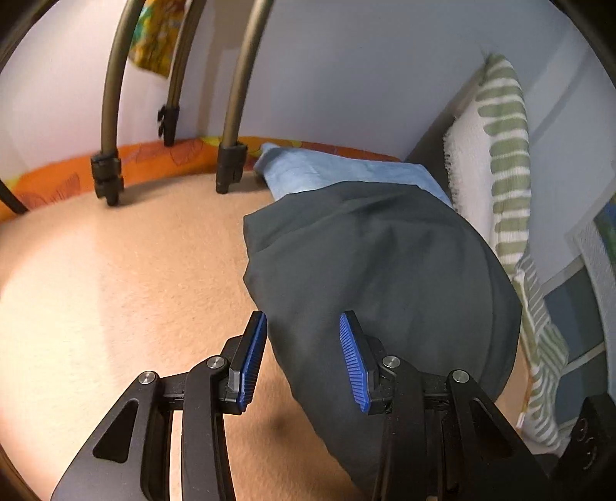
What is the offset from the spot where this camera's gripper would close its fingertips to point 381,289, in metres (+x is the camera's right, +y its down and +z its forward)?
(0.049, -0.013, 0.013)

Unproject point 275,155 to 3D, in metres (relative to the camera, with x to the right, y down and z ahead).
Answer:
(-0.026, -0.091, 0.206)

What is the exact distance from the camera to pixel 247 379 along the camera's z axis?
7.2 centimetres

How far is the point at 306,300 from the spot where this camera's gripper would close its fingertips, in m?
0.009

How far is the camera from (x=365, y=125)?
0.334 m

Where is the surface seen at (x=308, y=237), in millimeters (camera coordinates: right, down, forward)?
(3, -11, 148)

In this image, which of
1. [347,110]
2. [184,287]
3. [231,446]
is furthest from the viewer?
[347,110]

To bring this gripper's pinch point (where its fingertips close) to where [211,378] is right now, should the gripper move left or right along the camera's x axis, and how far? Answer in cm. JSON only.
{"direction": "left", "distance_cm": 3.0}

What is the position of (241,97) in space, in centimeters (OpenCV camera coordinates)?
(-4.3, -10.7, 13.2)

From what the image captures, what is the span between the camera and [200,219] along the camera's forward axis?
0.571 feet

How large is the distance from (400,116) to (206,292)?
1.329ft

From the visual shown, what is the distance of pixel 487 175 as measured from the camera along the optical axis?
1.067 ft

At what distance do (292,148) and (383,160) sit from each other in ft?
0.902

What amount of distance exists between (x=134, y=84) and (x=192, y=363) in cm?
24.9

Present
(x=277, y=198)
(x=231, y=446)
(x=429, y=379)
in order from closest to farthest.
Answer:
1. (x=429, y=379)
2. (x=231, y=446)
3. (x=277, y=198)

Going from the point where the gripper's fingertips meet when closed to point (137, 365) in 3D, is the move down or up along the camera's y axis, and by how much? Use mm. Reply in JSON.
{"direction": "down", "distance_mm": 28}

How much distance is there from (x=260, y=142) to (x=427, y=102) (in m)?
0.316

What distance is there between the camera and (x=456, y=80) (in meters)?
0.283

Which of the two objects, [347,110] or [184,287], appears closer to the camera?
[184,287]

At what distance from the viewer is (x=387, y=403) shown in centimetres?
6.2

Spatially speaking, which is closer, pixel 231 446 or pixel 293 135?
pixel 231 446

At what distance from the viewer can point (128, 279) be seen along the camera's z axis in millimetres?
124

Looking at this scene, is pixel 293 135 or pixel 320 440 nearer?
pixel 320 440

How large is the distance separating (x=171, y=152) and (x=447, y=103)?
49.0 cm

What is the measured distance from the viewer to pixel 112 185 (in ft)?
0.426

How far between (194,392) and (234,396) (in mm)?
13

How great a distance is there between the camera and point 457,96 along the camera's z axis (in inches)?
12.64
